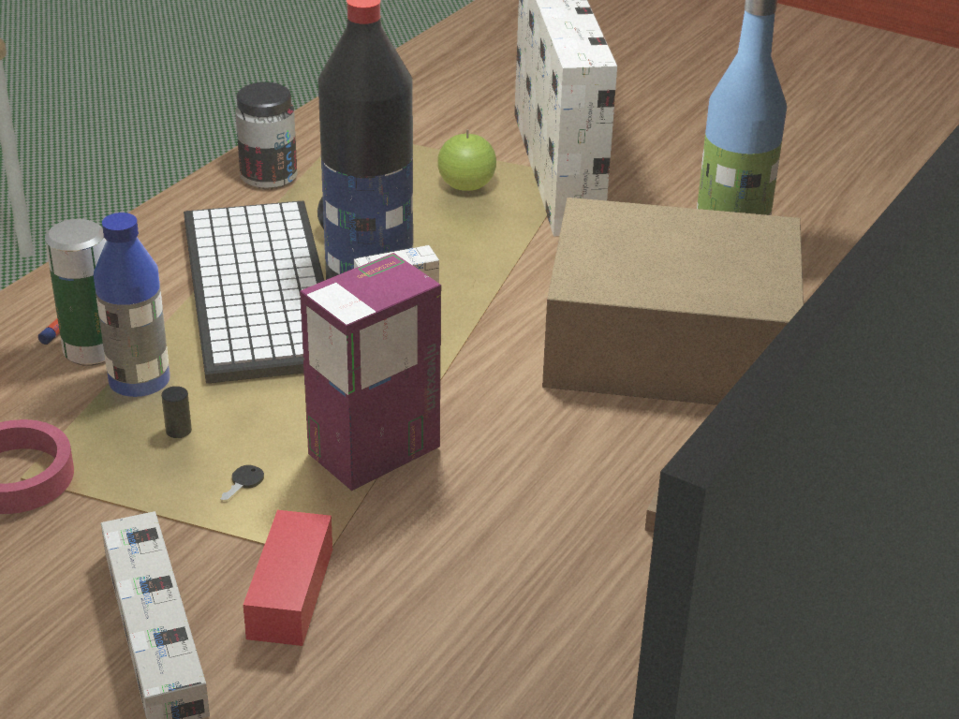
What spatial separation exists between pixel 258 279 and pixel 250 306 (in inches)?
2.12

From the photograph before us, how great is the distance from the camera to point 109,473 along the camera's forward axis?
139.1 centimetres

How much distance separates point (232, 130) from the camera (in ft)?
12.32

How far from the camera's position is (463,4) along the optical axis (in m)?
4.38

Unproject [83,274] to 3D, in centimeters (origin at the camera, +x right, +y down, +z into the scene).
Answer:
(-35.8, -7.7, 145.9)

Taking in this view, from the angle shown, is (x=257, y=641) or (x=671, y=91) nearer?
(x=257, y=641)

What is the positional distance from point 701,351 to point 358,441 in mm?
330

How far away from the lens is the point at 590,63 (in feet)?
5.33

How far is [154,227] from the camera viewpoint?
1.73 metres

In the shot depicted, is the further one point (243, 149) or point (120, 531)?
point (243, 149)

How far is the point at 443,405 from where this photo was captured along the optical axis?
1.48 metres

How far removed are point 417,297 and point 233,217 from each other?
0.46 metres

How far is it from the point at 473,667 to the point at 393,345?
27.4cm

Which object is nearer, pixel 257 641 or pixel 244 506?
pixel 257 641

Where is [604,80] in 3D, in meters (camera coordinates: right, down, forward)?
(0.126, -0.282, 1.628)

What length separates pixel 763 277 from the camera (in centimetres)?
148.6

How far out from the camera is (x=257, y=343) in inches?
60.01
